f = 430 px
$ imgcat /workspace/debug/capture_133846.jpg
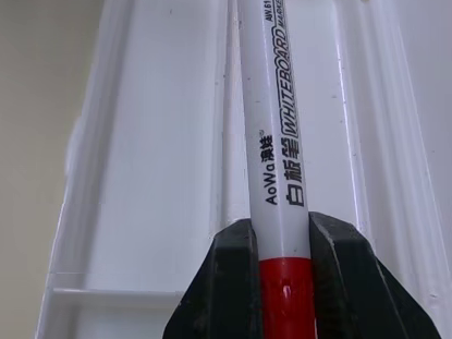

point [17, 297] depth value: 115mm
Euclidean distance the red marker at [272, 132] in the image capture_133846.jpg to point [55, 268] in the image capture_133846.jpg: 71mm
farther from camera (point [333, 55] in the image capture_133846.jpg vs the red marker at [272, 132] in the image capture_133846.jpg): point [333, 55] in the image capture_133846.jpg
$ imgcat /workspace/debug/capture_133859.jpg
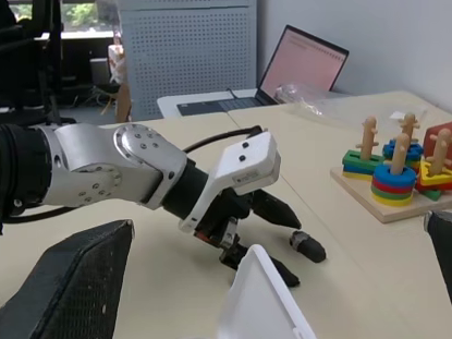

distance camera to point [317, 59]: 1055mm
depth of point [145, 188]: 364mm
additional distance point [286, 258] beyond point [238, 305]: 125mm
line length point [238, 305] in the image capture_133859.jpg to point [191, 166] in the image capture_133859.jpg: 134mm
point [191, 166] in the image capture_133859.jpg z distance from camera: 381mm
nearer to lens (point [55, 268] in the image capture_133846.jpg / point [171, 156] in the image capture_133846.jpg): point [55, 268] in the image capture_133846.jpg
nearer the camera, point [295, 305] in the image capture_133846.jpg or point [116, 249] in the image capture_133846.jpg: point [295, 305] in the image capture_133846.jpg
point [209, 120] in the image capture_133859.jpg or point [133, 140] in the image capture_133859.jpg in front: point [133, 140] in the image capture_133859.jpg
